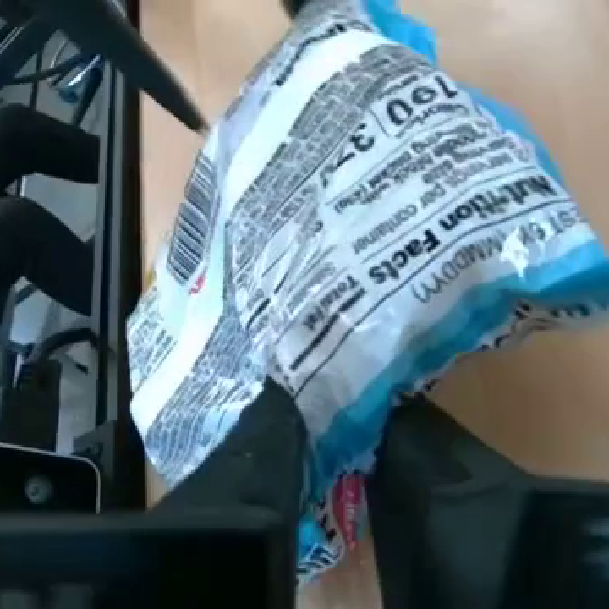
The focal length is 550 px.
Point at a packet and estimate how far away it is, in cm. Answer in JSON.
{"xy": [384, 246], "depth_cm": 8.7}
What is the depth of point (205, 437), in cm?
11.6
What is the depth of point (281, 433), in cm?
7.6
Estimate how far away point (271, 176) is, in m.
0.112
